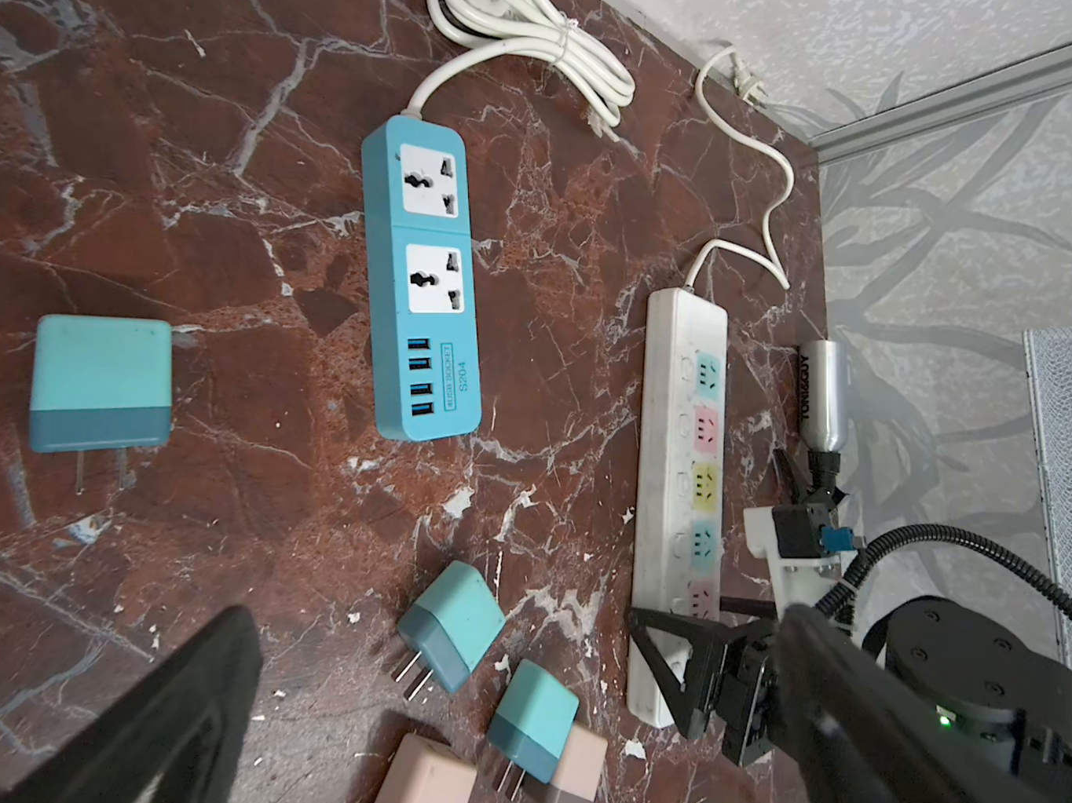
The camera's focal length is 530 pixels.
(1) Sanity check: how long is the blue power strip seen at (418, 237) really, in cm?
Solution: 16
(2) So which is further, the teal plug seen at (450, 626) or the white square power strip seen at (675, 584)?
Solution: white square power strip
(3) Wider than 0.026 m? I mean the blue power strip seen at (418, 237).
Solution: yes
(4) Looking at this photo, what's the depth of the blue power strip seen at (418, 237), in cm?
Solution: 28
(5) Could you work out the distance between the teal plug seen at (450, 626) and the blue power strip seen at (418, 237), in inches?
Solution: 8
